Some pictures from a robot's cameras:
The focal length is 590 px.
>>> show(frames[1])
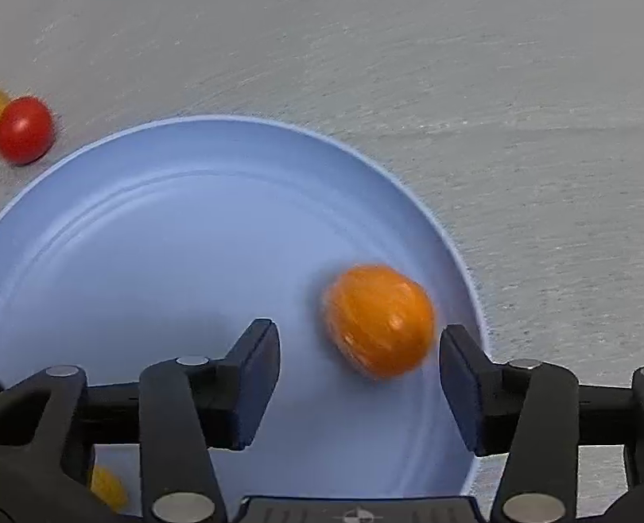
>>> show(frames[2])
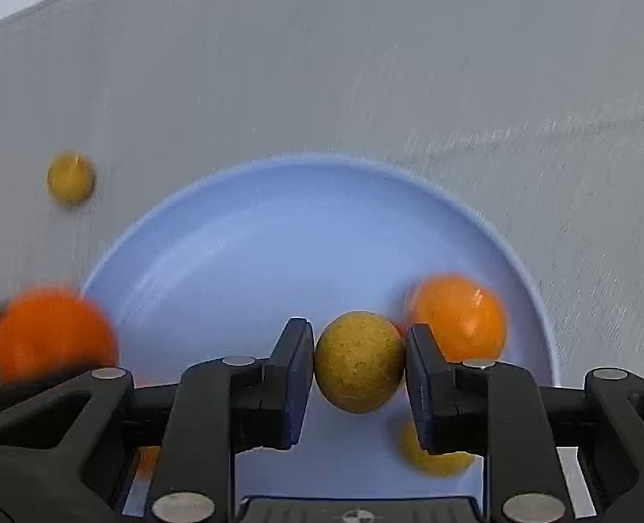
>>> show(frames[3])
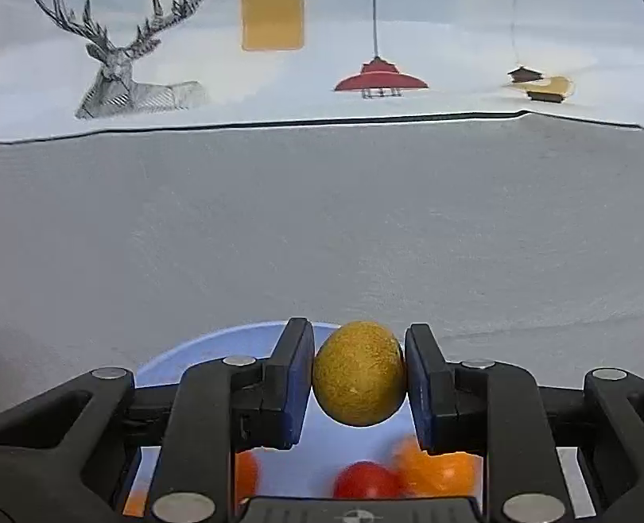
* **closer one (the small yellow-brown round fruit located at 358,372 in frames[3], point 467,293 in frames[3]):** the small yellow-brown round fruit located at 358,372 in frames[3]
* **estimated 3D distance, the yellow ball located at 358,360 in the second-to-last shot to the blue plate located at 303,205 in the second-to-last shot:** 0.15 m
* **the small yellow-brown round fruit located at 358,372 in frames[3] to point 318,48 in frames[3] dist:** 0.48 m
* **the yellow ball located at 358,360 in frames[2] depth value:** 0.13 m
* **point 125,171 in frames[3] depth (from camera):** 0.45 m
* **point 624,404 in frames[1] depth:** 0.09 m
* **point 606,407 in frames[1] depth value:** 0.09 m
